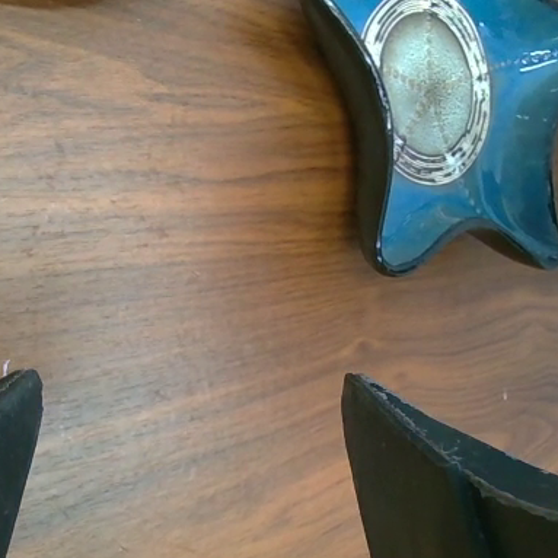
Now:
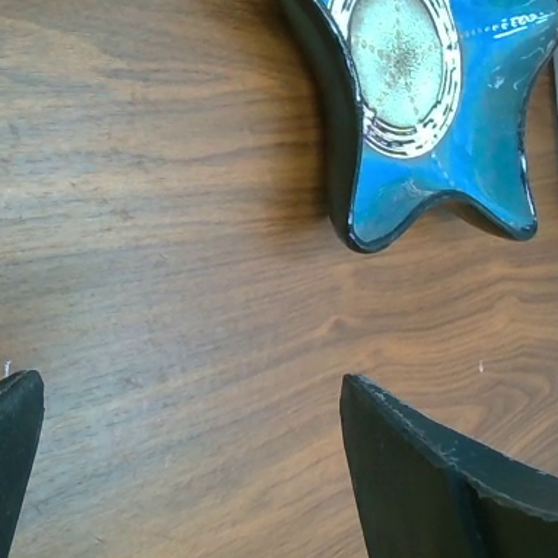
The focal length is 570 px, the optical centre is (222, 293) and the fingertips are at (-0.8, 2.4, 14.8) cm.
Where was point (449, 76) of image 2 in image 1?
[478, 106]
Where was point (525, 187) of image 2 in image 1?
[552, 217]
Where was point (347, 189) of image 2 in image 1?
[376, 214]
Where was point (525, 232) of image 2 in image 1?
[552, 261]
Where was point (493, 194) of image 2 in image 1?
[520, 223]
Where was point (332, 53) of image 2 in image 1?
[365, 82]
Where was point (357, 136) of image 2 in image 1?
[387, 162]
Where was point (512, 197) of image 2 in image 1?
[539, 226]
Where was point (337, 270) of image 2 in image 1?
[364, 292]
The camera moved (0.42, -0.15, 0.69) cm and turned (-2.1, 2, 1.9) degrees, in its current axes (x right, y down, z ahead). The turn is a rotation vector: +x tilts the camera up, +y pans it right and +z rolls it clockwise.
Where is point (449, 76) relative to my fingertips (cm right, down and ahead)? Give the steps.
Same point in image 1: (478, 106)
Lens distortion: small
Without the rotation = (478, 106) rotated by (2.1, -2, -1.9) degrees = (451, 77)
Parallax in x = 451 − 449 = 2 px, too small to triangulate
Estimated depth ≈ 31.7 cm
Right of the camera ≈ 12.8 cm
Down from the camera ≈ -12.2 cm
Offset = (right, down, depth) − fingertips = (12.8, -12.2, 31.7) − (-0.8, 2.4, 14.8) = (13.6, -14.6, 16.9) cm
Between the fingers? no
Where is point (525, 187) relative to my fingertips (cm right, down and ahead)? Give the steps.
Same point in image 1: (552, 217)
Lens distortion: small
Without the rotation = (552, 217) rotated by (2.1, -2, -1.9) degrees = (525, 187)
Parallax in x = 525 − 525 = 0 px, too small to triangulate
Estimated depth ≈ 30.6 cm
Right of the camera ≈ 16.5 cm
Down from the camera ≈ -5.8 cm
Offset = (right, down, depth) − fingertips = (16.5, -5.8, 30.6) − (-0.8, 2.4, 14.8) = (17.3, -8.2, 15.8) cm
Between the fingers? no
